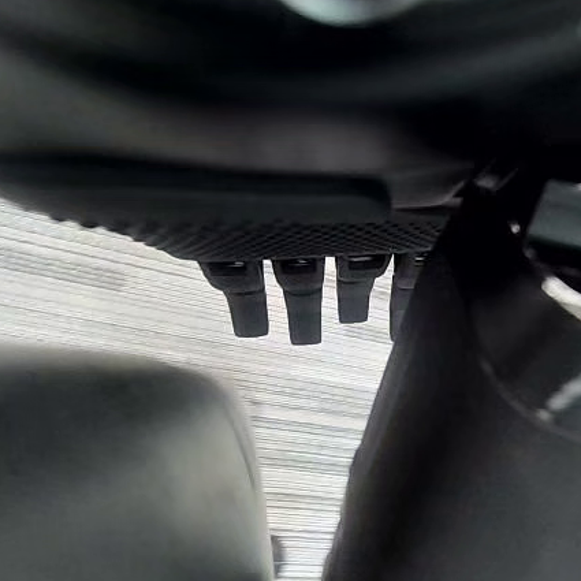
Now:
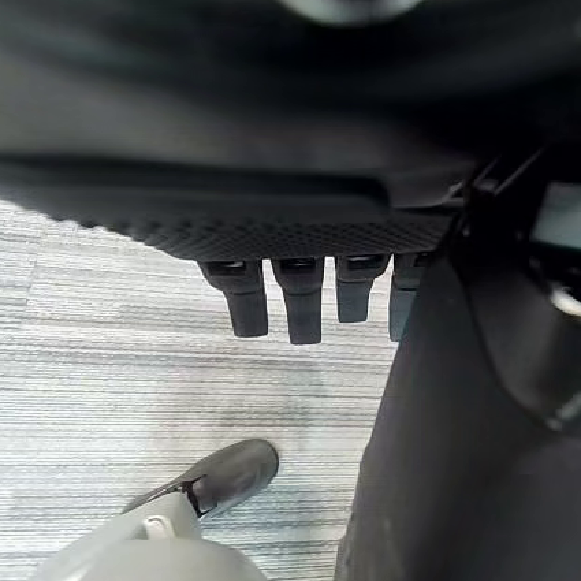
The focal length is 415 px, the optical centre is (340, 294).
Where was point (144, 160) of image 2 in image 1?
on the gripper
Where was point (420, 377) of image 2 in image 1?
on the gripper
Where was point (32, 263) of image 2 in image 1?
hidden
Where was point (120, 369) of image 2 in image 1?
hidden
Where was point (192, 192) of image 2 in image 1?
on the gripper
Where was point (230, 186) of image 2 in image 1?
on the gripper
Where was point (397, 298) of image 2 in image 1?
on the gripper
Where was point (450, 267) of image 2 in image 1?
on the gripper
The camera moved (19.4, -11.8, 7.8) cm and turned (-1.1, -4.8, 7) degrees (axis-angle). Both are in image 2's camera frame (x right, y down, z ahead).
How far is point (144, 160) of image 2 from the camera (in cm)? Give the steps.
In image 1: it moves with the camera, so can't triangulate
Depth by eye ~ 5.7 cm
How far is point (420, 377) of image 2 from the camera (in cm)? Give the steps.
In image 1: it moves with the camera, so can't triangulate
Depth by eye ~ 6.9 cm
